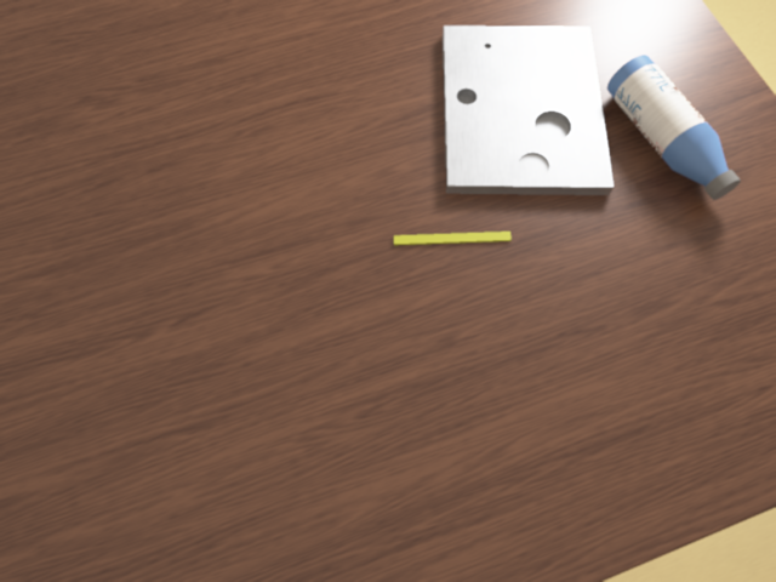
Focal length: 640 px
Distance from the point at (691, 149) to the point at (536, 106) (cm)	16.2
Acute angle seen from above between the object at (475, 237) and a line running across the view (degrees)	2
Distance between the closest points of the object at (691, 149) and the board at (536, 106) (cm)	0.8
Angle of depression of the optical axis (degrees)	66
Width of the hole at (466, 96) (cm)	2.3
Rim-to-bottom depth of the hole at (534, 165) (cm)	0.3
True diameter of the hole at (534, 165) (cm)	3.2
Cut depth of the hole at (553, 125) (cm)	0.9
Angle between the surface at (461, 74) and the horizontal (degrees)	0
